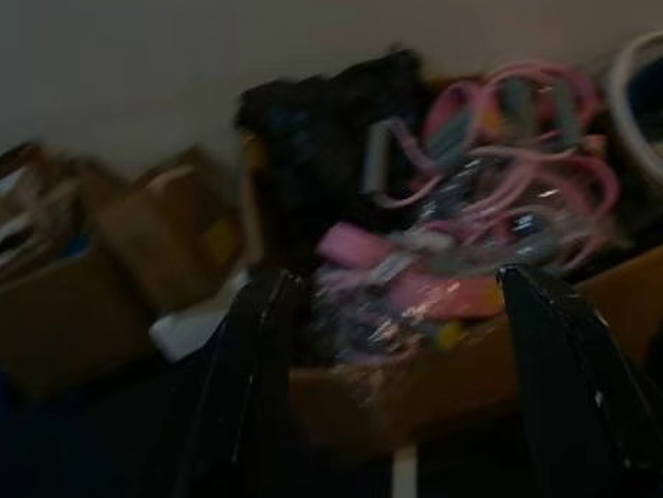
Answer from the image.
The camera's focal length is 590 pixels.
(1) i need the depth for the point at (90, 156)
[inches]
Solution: 41.3 in or so.
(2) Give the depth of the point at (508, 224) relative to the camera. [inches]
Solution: About 26.4 in from the camera.
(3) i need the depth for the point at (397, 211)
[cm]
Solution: The point at (397, 211) sits about 73.6 cm away.
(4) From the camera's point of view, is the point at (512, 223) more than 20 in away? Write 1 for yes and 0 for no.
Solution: 1
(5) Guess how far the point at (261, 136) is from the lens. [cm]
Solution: About 79.4 cm from the camera.
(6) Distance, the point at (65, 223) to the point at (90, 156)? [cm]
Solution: That's roughly 16.8 cm.
